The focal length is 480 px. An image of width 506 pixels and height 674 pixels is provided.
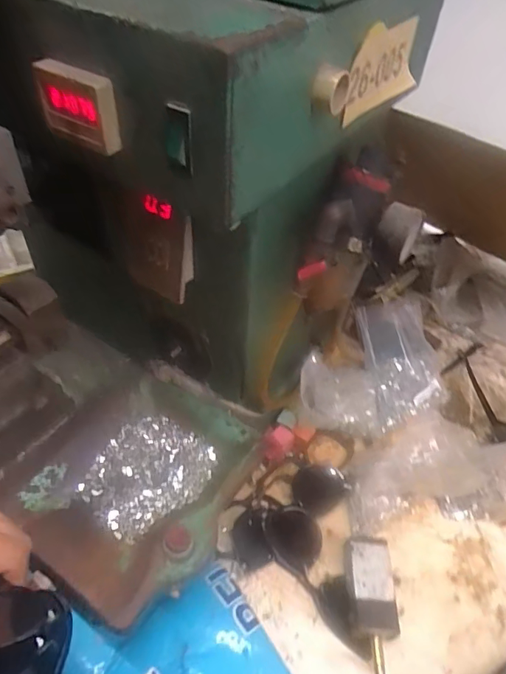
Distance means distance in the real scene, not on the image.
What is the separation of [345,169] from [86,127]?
0.585 ft

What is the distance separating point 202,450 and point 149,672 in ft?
0.557

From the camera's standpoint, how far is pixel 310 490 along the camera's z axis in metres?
0.477

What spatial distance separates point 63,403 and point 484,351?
51.7 centimetres

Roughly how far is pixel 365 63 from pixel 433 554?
1.366 ft

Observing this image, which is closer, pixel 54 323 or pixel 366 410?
pixel 54 323

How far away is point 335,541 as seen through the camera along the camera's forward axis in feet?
1.481

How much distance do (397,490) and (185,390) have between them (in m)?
0.229

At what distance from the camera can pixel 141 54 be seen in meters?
0.216

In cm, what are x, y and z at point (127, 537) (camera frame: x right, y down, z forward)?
(-10.0, 16.0, 37.9)

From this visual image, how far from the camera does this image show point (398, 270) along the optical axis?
62.4 centimetres

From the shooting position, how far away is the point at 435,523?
467 millimetres

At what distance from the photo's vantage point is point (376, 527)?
0.456 meters

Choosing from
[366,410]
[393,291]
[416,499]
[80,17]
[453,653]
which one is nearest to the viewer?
[80,17]

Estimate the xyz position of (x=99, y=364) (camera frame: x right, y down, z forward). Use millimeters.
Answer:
(-168, 30, 522)

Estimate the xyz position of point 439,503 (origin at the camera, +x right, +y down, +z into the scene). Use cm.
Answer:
(18.7, 16.6, 47.6)

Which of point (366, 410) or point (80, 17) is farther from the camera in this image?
point (366, 410)

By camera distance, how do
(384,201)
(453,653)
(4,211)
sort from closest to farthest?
(4,211)
(384,201)
(453,653)

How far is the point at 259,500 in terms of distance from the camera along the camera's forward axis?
0.467 metres

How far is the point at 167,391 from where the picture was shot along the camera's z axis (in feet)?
1.540

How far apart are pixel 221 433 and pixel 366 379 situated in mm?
189

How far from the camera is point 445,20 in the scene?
608 mm
